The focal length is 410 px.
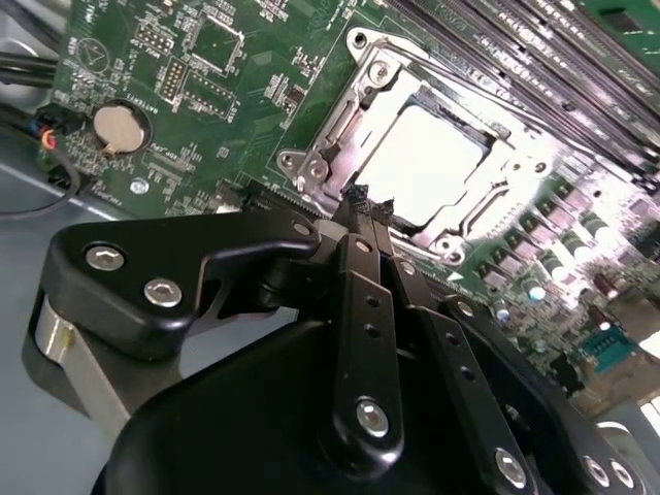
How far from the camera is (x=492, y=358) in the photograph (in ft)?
0.337

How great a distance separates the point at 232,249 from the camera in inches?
3.62

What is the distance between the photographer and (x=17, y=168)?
0.177 metres

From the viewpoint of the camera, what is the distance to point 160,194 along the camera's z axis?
0.188 metres

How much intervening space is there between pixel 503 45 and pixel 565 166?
0.061m

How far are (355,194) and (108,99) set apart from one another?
108mm

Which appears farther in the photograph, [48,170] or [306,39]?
[48,170]

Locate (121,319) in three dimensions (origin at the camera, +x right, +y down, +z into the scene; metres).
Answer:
(-0.034, 0.012, 0.067)

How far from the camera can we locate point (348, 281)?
96 mm

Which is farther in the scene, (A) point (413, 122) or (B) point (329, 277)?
(A) point (413, 122)

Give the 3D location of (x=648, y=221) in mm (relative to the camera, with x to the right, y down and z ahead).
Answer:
(149, -11, 189)

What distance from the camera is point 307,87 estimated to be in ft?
0.528

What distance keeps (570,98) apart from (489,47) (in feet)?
0.130

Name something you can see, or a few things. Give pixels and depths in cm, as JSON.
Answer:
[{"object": "cpu", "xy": [417, 165], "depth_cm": 16.9}, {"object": "cover", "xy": [341, 123], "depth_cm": 16.2}]

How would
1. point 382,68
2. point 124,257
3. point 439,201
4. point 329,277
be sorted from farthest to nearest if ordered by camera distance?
point 439,201 → point 382,68 → point 329,277 → point 124,257

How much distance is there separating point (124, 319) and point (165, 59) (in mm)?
127

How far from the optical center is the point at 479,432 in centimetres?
6.8

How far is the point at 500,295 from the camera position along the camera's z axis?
0.215 m
